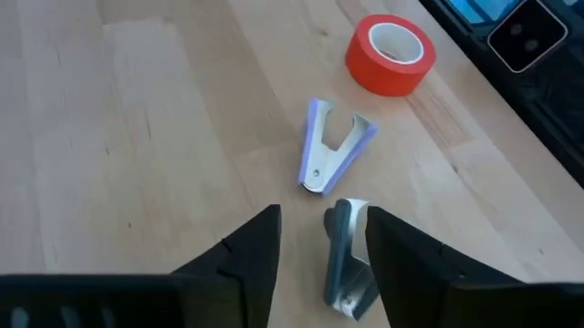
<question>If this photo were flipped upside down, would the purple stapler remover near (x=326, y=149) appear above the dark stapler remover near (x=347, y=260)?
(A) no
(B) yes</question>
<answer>(A) no</answer>
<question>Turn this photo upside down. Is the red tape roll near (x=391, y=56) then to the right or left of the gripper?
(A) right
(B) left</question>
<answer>(B) left</answer>
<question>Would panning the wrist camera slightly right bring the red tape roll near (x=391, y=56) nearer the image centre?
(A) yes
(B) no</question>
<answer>(A) yes</answer>
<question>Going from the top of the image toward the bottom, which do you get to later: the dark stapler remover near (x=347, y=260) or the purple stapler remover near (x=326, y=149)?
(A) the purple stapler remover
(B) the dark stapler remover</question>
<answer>(B) the dark stapler remover</answer>
